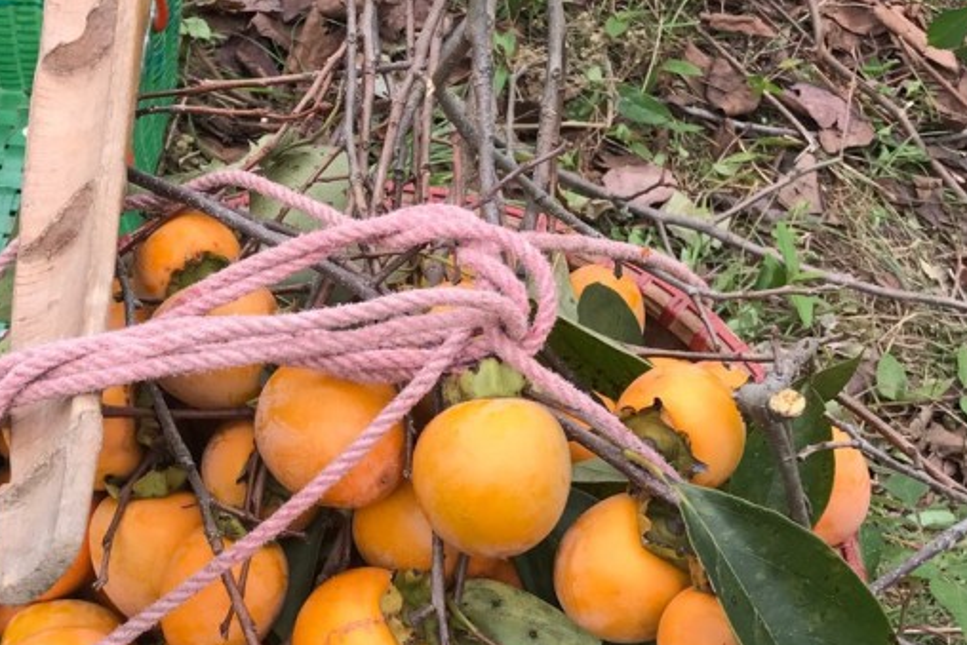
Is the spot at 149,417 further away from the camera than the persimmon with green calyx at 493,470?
yes
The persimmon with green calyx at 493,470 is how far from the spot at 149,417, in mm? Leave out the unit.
222
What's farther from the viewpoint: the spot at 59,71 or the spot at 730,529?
spot at 59,71
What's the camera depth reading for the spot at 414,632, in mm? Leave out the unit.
752
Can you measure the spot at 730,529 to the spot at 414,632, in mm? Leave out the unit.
151
